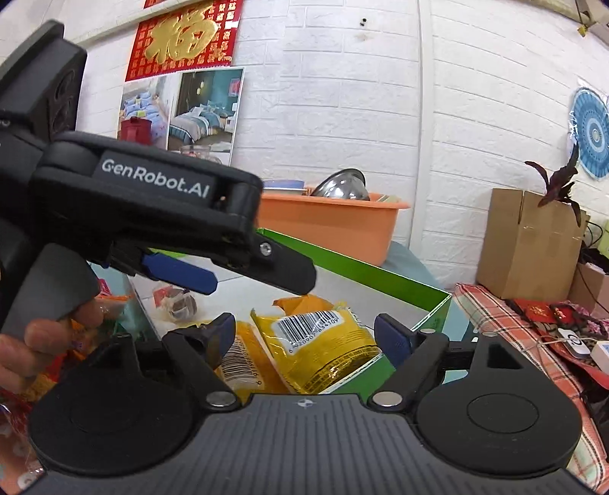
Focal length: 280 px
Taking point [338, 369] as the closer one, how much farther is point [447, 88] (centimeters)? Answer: about 40.3 cm
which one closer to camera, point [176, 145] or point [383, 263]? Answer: point [383, 263]
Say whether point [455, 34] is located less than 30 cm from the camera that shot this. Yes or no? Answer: no
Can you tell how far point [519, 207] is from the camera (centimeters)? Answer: about 48.3 cm
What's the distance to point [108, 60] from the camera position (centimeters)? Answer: about 60.2 cm
